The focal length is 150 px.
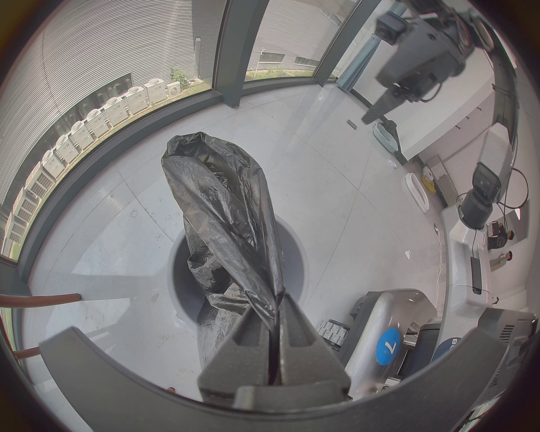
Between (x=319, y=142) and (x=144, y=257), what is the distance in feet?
3.301

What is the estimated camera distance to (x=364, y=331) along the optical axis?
0.876 feet

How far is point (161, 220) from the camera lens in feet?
1.322

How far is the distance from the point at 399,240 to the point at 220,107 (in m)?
1.380

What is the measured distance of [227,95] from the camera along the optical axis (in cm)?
63.3

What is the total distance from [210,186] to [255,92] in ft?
3.654

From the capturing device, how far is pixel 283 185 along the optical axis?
0.607 metres

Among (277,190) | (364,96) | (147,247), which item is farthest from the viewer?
(364,96)

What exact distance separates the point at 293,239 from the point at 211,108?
0.808 m

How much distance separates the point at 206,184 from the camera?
86 millimetres

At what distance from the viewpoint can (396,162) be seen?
4.146 ft

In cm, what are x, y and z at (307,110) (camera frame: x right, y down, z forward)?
(28.9, -80.0, 94.2)

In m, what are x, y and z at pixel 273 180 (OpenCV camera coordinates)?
(0.017, -0.147, 0.598)

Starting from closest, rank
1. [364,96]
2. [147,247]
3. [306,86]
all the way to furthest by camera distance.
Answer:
1. [147,247]
2. [306,86]
3. [364,96]

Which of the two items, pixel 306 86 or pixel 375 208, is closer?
pixel 375 208

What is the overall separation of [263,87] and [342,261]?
1.190 m

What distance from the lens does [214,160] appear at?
0.328ft

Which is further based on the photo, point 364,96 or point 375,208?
point 364,96

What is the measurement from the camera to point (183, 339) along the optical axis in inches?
12.00

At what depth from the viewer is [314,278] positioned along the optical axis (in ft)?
1.668

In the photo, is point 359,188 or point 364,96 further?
point 364,96

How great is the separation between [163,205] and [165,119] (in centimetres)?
40.5

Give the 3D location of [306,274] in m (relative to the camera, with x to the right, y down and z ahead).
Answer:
(0.063, 0.101, 0.241)
